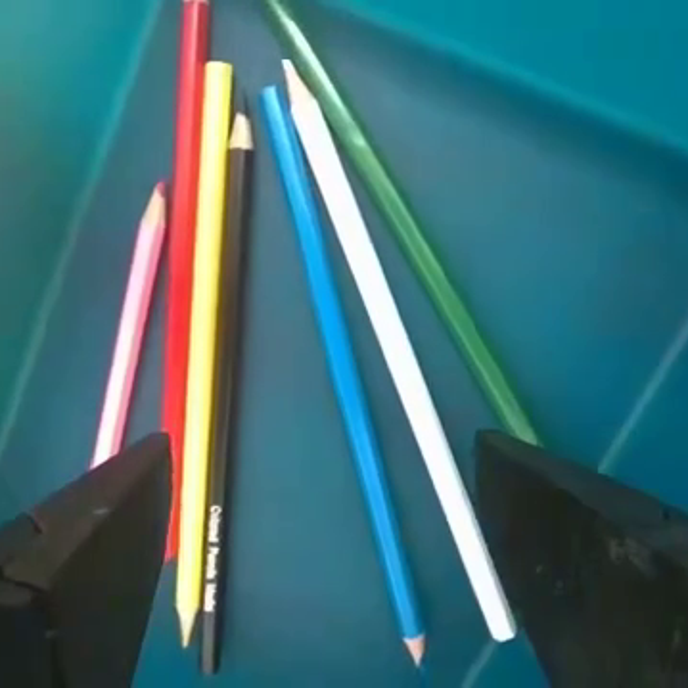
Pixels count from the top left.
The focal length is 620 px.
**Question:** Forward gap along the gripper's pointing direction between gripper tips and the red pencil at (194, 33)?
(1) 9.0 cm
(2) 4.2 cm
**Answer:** 1

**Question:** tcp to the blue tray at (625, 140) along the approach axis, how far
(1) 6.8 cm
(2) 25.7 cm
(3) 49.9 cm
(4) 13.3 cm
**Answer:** 1

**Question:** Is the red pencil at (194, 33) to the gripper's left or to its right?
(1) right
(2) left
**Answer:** 2

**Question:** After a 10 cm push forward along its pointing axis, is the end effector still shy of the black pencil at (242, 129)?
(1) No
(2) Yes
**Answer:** 1

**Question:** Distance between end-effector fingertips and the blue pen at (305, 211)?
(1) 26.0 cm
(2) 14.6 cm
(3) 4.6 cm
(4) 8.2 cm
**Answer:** 4

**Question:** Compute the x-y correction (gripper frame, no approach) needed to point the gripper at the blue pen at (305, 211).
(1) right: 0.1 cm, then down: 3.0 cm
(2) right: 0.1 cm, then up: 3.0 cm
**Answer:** 2

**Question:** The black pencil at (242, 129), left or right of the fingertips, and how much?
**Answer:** Left: 1.6 cm.

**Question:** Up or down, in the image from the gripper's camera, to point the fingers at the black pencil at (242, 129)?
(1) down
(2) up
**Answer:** 2

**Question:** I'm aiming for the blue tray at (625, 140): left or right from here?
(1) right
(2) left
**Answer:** 1

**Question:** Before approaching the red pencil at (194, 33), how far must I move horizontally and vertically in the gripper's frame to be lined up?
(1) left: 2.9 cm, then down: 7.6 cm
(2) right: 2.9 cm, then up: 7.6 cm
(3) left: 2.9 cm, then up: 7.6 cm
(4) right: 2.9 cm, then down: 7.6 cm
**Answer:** 3

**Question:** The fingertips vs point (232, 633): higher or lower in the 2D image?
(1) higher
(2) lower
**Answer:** 1

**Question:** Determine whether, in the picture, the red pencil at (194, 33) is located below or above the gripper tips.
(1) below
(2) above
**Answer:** 2

